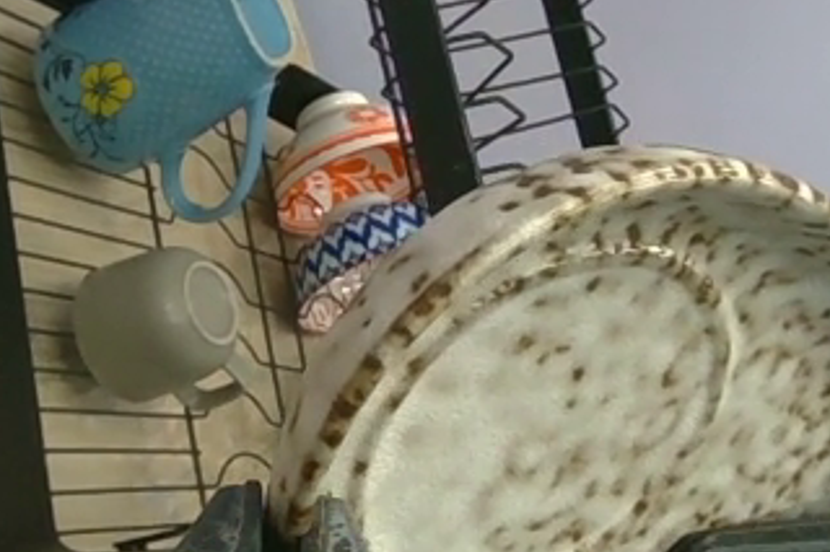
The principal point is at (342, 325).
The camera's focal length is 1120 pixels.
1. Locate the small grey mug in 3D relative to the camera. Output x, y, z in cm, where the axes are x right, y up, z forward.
(-8.3, 0.2, 48.6)
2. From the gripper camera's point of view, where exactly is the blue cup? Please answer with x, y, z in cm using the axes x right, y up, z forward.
(-8.1, 11.3, 50.5)
